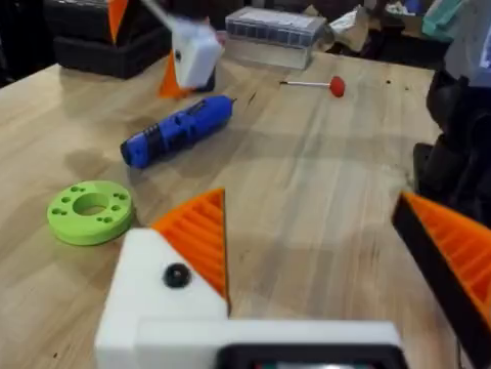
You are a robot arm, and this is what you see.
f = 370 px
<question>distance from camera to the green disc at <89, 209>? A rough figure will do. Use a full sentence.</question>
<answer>From where the picture was taken, the green disc at <89, 209> is about 42cm away.</answer>
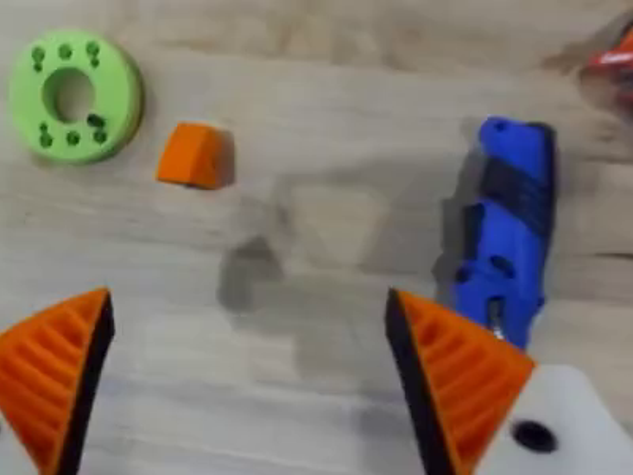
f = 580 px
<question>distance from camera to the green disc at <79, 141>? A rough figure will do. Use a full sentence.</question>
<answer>From where the picture was taken, the green disc at <79, 141> is about 39cm away.</answer>
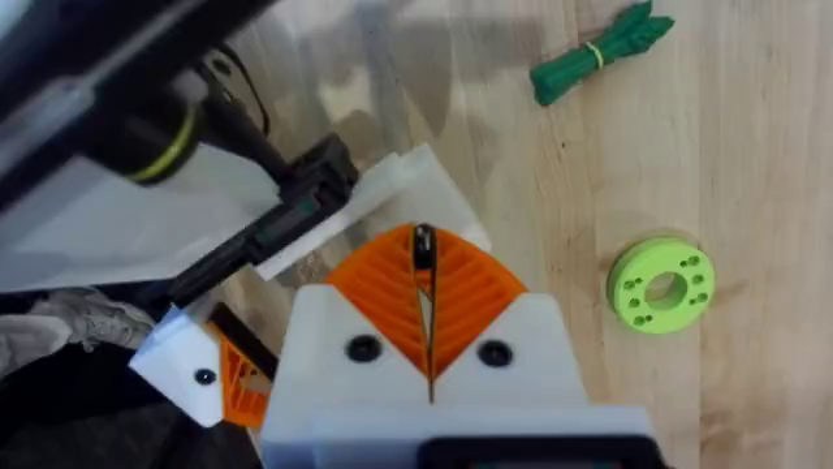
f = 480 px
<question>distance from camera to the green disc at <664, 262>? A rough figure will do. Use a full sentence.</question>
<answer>From where the picture was taken, the green disc at <664, 262> is about 40cm away.</answer>
